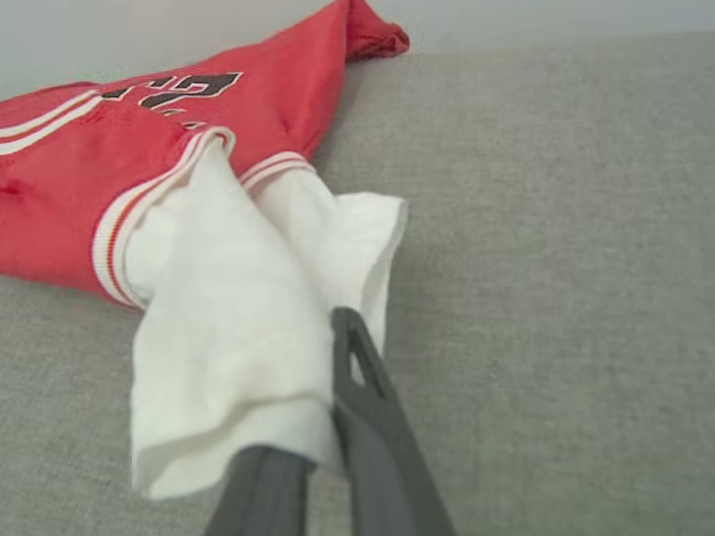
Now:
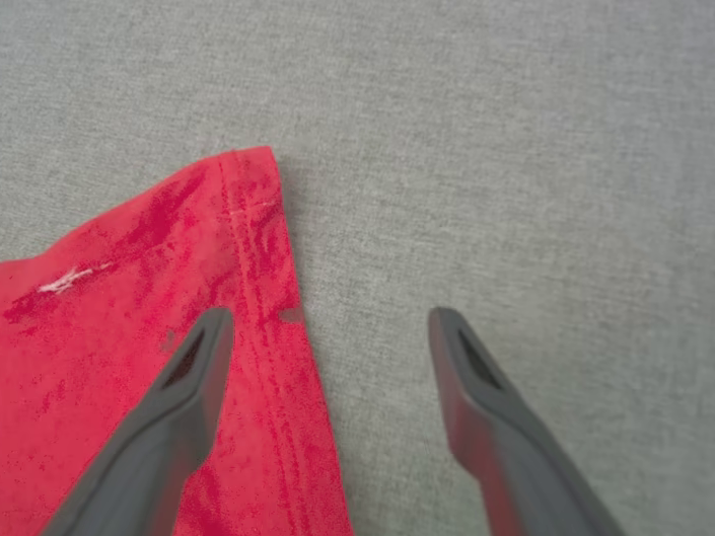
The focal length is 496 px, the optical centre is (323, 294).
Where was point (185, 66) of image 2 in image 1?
hidden
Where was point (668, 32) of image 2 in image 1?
[652, 140]
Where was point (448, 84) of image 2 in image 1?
[455, 203]
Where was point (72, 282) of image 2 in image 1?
moved
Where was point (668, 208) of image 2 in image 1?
[700, 288]
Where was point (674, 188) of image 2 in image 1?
[701, 270]
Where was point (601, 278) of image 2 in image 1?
[651, 363]
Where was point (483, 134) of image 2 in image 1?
[496, 241]
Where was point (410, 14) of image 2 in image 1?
[410, 152]
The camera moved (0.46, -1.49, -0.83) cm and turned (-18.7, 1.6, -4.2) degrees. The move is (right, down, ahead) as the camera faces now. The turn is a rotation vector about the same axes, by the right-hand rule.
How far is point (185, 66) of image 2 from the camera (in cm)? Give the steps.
In image 1: hidden, so can't triangulate
Depth: about 20.2 cm
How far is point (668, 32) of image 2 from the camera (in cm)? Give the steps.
In image 1: (652, 140)
Lens distortion: too large to triangulate
Depth: about 17.8 cm
